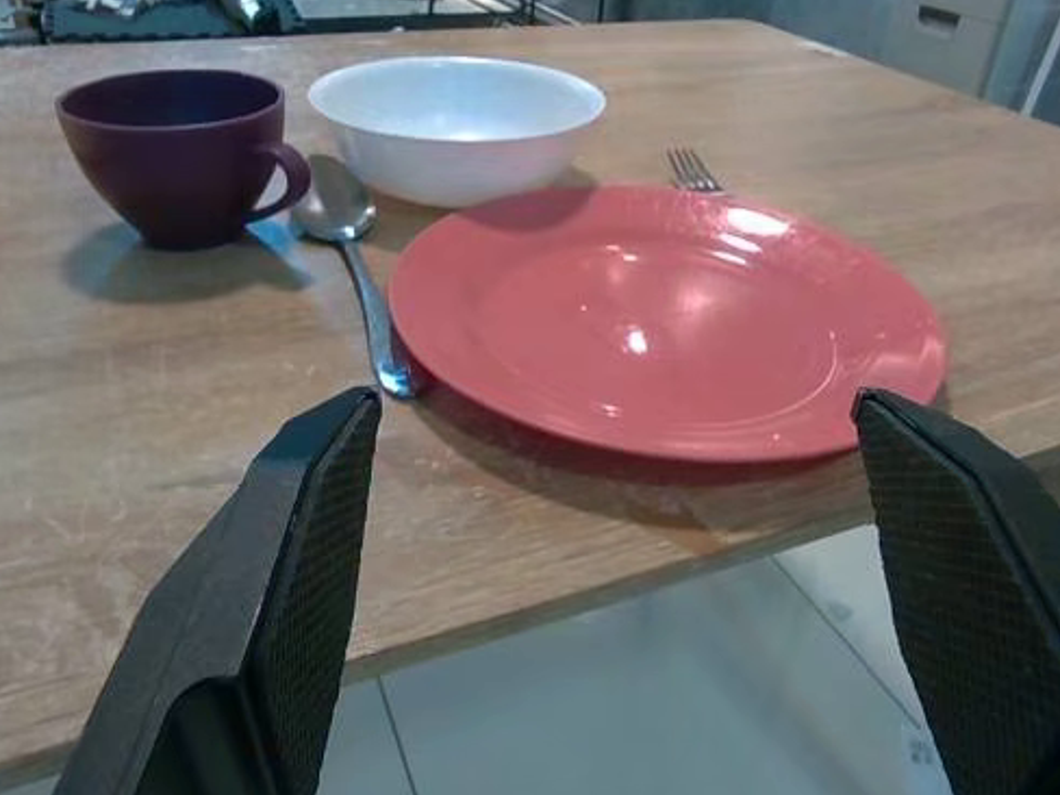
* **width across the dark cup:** 8.4 cm.
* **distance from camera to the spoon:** 42.3 cm.
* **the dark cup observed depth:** 36.2 cm.
